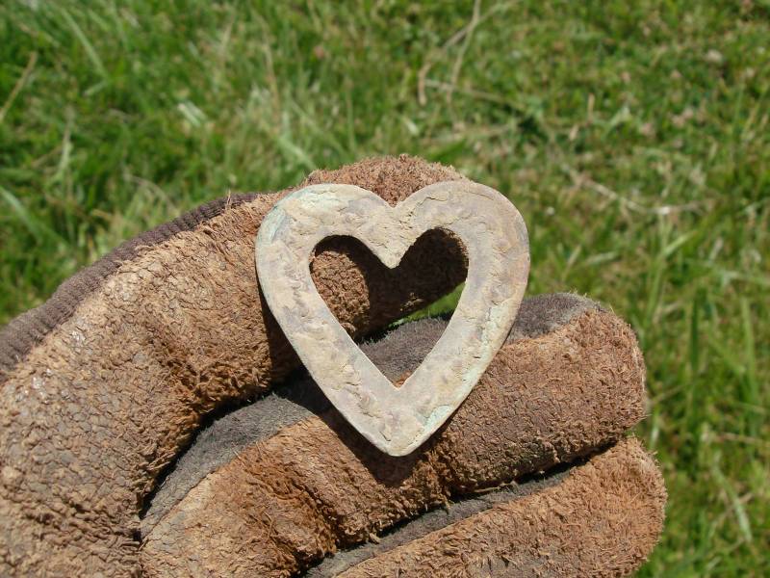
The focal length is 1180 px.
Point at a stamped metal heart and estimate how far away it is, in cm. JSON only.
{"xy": [389, 245], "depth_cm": 23.4}
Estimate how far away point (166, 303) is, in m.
0.224
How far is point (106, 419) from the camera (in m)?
0.219
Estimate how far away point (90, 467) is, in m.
0.218
